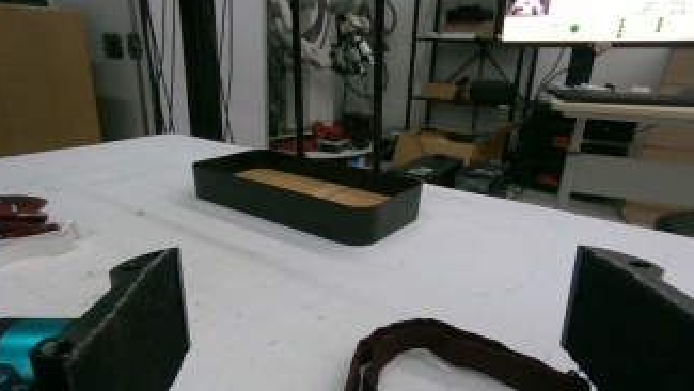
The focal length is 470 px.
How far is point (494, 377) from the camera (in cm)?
20.3
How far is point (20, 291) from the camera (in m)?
0.266
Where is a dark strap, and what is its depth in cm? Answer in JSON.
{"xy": [558, 387], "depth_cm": 18.6}
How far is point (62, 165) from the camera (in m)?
0.534
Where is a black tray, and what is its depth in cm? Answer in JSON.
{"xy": [351, 225], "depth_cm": 33.2}
